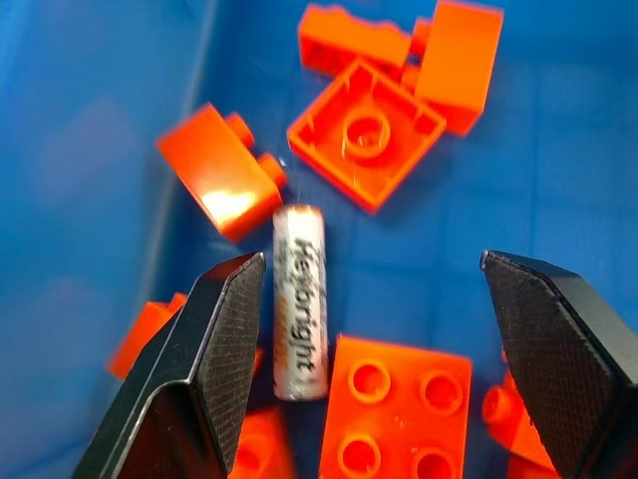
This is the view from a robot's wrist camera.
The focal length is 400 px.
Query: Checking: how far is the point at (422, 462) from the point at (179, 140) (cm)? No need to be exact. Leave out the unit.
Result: 11
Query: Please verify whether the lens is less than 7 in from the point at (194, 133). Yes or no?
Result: yes
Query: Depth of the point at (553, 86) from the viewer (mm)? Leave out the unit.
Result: 129
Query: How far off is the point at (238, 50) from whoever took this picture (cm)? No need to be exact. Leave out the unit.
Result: 14
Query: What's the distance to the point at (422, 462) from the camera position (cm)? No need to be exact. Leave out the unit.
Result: 9
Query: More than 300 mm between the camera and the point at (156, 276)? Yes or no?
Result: no
